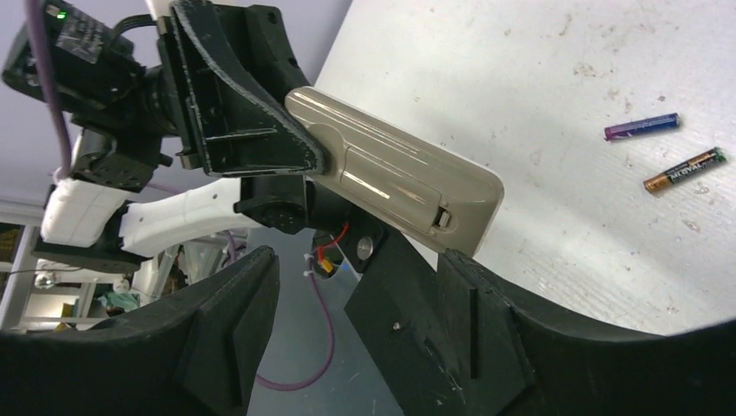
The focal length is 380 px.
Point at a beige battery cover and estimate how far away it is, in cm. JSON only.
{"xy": [428, 191], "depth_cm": 17.3}
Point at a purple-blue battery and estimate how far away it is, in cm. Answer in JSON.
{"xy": [660, 123], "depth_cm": 25.3}
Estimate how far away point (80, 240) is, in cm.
45.5
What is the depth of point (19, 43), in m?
0.224
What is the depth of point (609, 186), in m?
0.277
